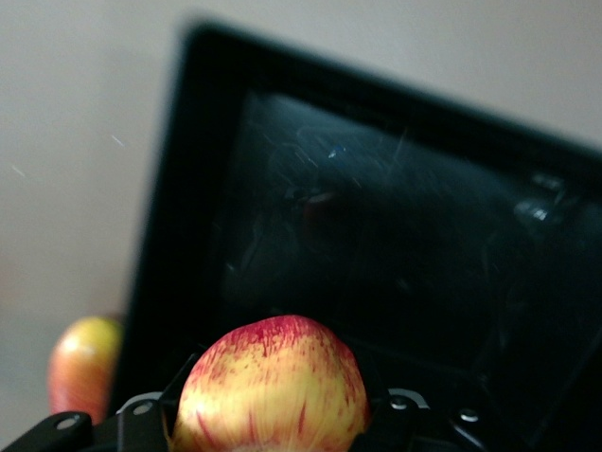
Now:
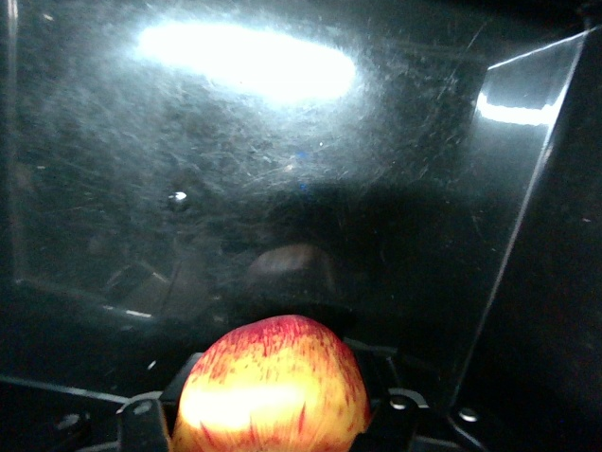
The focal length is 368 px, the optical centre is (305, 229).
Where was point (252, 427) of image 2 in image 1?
moved
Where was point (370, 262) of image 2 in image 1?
[509, 333]
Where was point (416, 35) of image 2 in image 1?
[566, 215]
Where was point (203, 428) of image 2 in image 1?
moved
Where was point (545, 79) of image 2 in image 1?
out of view
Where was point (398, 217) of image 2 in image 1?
[532, 310]
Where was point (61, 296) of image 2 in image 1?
hidden
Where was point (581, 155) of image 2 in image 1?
out of view
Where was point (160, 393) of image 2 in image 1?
on the gripper
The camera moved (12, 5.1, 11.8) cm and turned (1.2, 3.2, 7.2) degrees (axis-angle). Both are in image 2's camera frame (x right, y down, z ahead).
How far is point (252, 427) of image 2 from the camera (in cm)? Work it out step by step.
In image 1: it moved, so can't triangulate
Depth ≈ 9.9 cm
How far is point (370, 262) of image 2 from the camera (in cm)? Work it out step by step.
In image 1: (509, 333)
Lens distortion: small
Corrected for the turn = (509, 333) rotated by (-1.2, -3.2, -7.2) degrees = (495, 314)
Shift in x = 495 - 370 = 125 px
Pixels from centre = 495 - 305 = 190 px
Depth = (focal length × move right - pixels from centre × move ahead) / shift = (368 × 12 - 190 × 11.8) / 125 = (4416 - 2242) / 125 = 2174 / 125 = 17.4 cm
